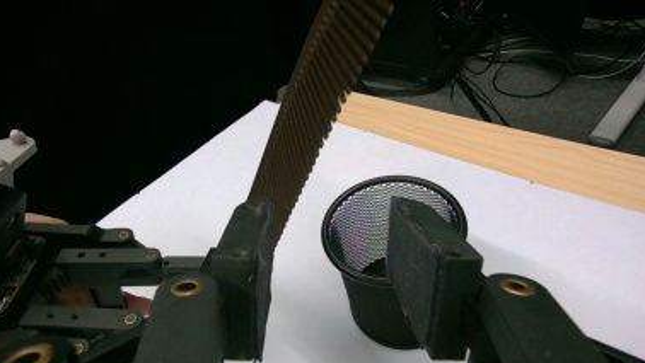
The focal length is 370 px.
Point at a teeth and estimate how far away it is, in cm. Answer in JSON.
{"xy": [348, 23], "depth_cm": 12.4}
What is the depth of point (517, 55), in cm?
163.5
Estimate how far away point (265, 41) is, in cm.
149.3
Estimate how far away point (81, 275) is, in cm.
18.5
